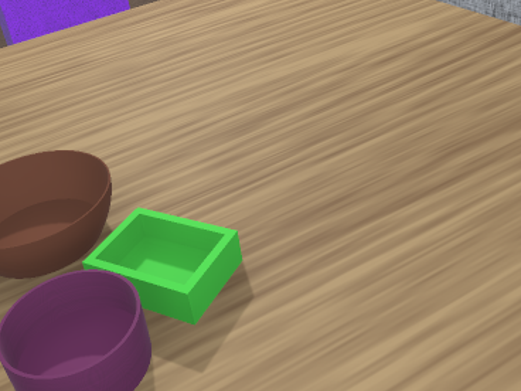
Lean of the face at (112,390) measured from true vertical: 2°
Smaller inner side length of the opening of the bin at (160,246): 0.043 m
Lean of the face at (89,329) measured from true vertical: 90°
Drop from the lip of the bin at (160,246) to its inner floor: 0.017 m
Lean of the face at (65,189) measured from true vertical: 29°
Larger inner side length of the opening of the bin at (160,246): 0.060 m
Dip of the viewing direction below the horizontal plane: 35°
